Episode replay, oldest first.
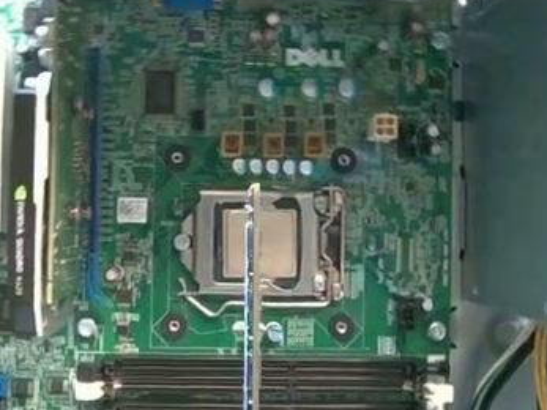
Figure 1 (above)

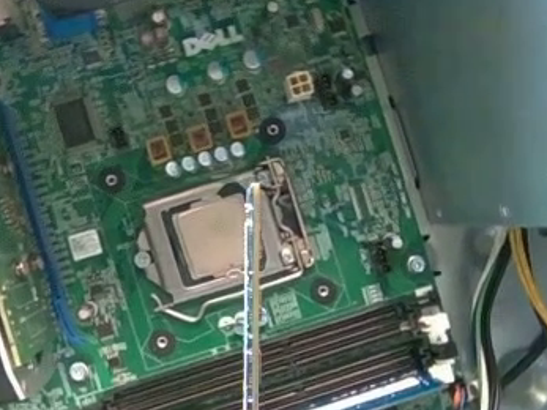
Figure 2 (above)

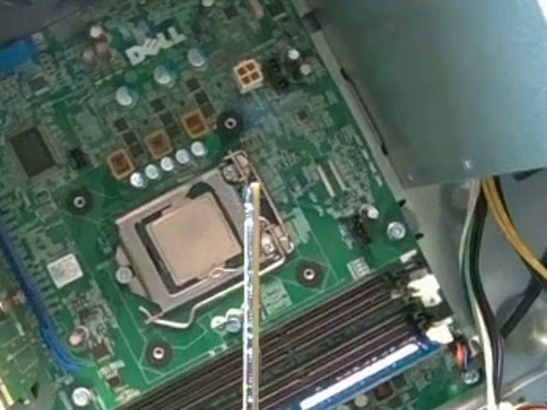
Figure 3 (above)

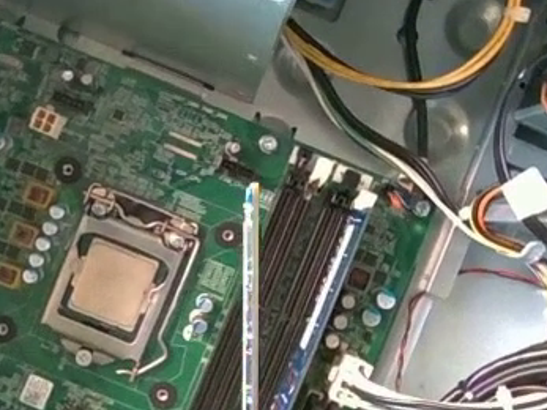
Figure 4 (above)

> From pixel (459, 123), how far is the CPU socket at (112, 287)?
about 17.3 cm
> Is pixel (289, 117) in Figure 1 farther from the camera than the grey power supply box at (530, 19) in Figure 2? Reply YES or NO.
YES
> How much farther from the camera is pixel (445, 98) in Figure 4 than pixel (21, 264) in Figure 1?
9.4 cm
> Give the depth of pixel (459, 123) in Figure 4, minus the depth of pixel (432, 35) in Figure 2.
5.8 cm
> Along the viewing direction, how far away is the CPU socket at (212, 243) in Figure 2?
about 27.1 cm
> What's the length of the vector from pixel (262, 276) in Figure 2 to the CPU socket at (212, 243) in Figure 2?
about 2.6 cm
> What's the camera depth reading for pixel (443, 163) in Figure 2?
about 26.4 cm
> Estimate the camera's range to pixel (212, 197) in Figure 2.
about 27.3 cm
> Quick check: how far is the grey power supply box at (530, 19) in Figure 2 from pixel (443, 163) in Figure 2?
about 9.4 cm
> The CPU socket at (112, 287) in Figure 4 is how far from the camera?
about 26.1 cm
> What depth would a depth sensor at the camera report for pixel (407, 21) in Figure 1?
about 29.3 cm
